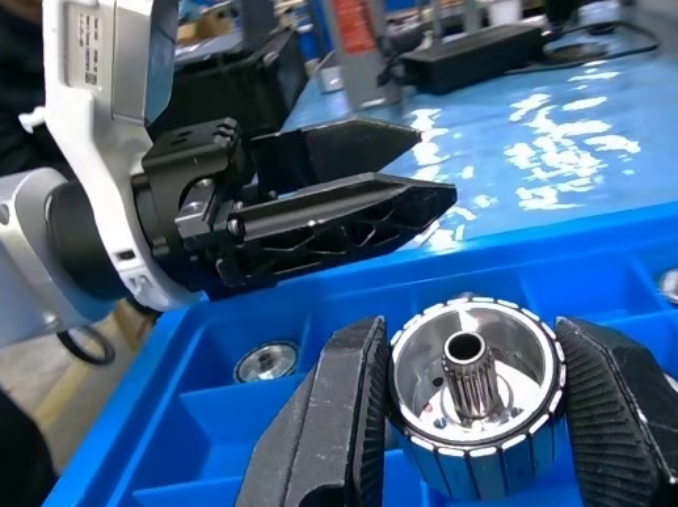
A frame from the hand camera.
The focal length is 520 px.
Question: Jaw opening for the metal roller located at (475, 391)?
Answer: 3 cm

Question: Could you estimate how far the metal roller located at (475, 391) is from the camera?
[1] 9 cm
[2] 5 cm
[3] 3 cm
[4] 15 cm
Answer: [1] 9 cm

